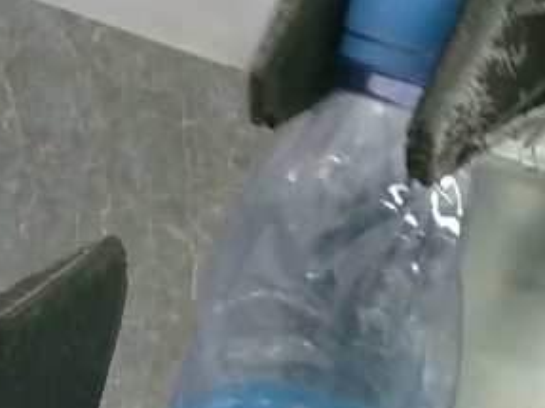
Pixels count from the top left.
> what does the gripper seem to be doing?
it seems to be gripping a plastic bottle near its top, maybe to pick it up or move it.
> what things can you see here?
a clear plastic bottle, dark gripper fingers, a grey marbled surface
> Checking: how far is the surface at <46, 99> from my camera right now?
I'd say 69.8 cm.
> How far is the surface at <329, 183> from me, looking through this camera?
It's about 14.7 cm away.
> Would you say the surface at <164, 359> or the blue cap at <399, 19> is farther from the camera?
The surface at <164, 359> lies farther out.
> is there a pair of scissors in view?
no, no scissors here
